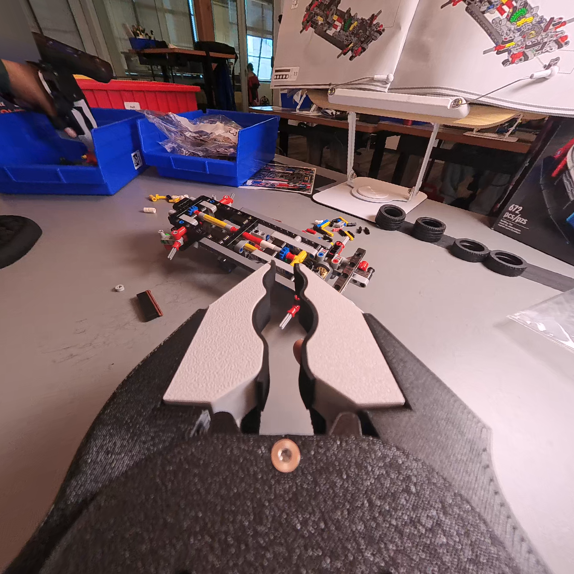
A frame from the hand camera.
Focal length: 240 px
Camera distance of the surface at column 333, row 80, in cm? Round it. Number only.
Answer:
40
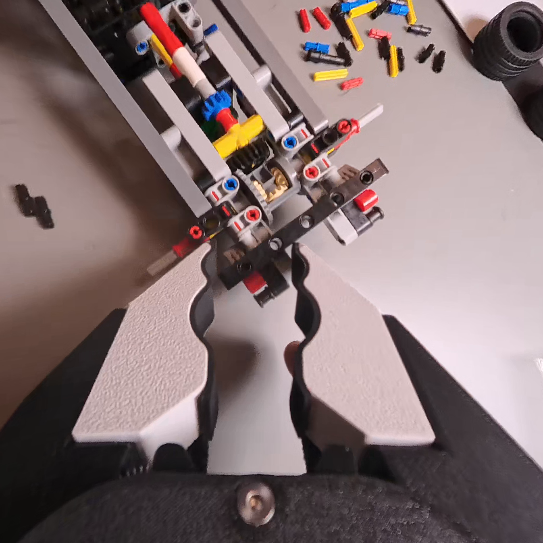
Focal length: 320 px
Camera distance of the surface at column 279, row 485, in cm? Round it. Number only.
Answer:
5
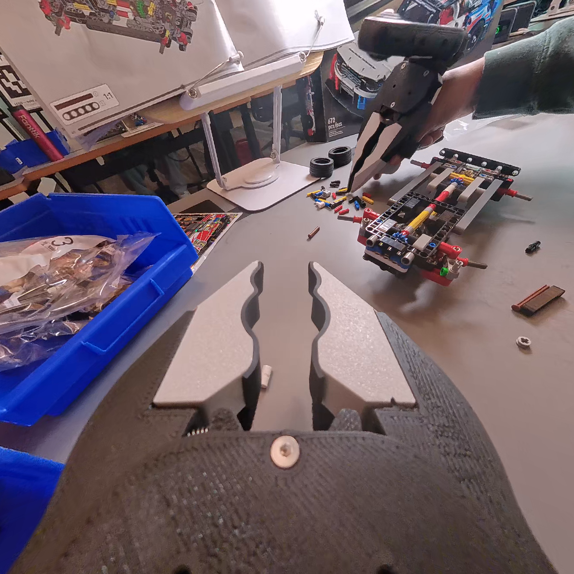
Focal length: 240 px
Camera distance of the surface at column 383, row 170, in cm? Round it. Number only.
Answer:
35
